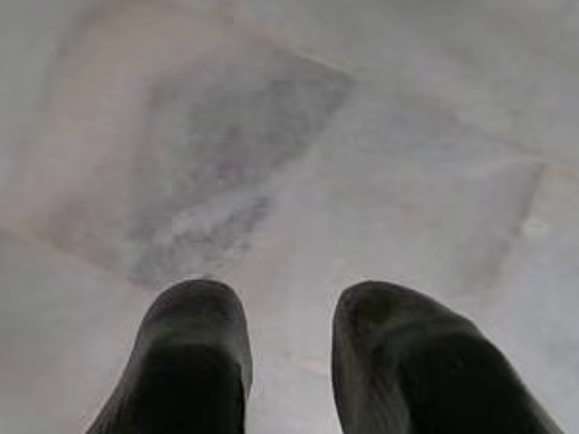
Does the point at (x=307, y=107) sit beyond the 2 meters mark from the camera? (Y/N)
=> N
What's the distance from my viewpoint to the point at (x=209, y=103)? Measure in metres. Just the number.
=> 0.715
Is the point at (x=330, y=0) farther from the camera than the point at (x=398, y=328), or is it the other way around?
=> point at (x=330, y=0)
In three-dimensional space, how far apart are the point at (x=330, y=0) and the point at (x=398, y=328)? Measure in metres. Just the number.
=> 0.700
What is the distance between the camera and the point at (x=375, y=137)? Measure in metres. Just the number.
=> 0.721
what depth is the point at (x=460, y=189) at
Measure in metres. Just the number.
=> 0.718
